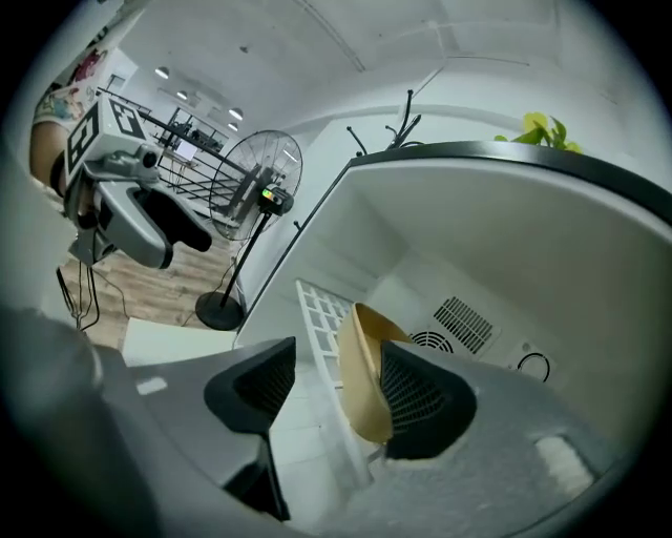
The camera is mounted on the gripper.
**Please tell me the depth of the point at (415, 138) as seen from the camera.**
72.2 cm

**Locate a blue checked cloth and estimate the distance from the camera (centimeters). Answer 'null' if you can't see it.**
null

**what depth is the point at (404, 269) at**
30.3 cm

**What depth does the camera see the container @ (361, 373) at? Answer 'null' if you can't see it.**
10.8 cm

